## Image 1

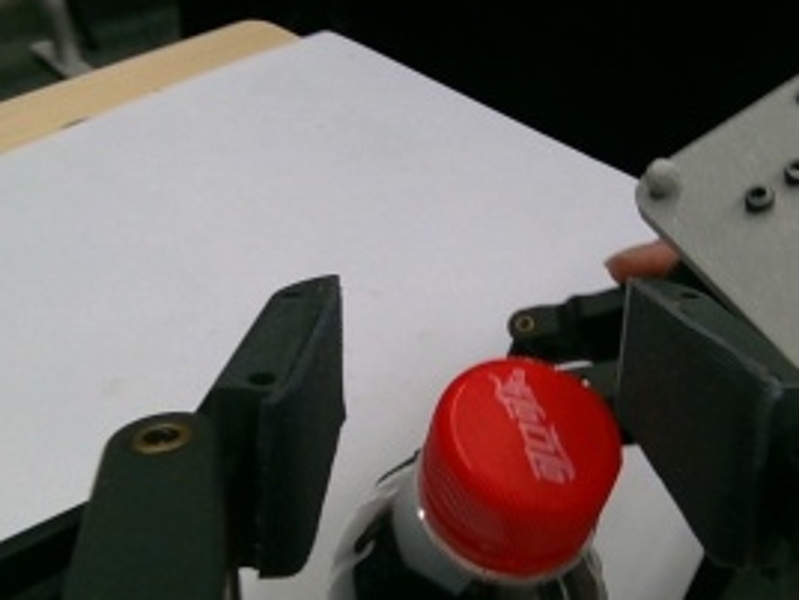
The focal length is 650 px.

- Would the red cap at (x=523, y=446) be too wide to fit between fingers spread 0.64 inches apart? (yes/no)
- yes
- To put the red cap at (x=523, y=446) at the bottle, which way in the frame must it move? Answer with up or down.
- down
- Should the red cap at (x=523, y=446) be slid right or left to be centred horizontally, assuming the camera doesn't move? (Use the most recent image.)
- left
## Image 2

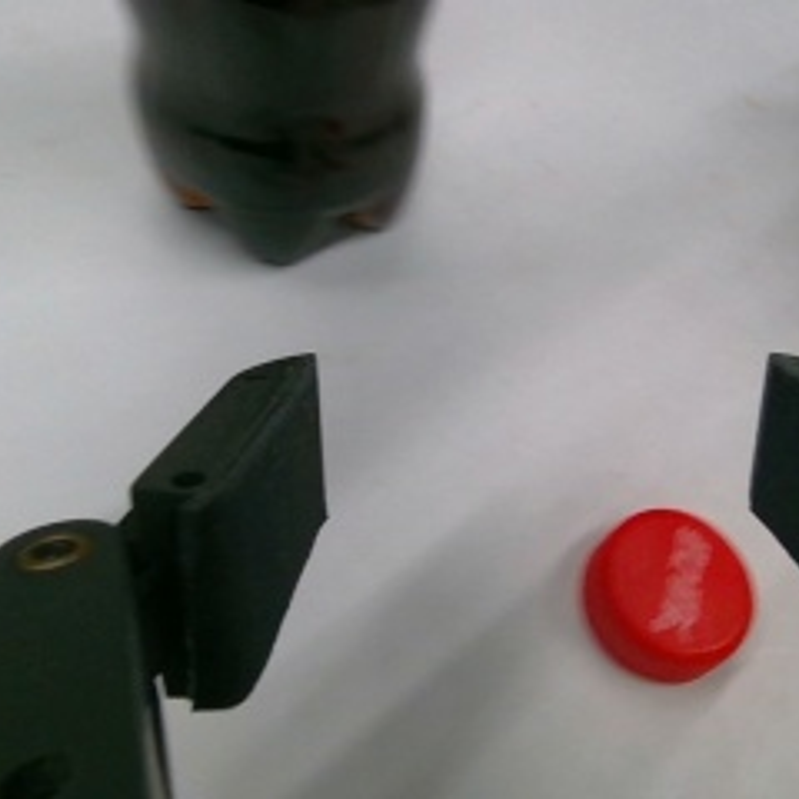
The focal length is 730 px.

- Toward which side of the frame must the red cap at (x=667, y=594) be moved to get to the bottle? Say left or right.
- left
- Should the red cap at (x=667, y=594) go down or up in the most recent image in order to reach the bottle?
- up
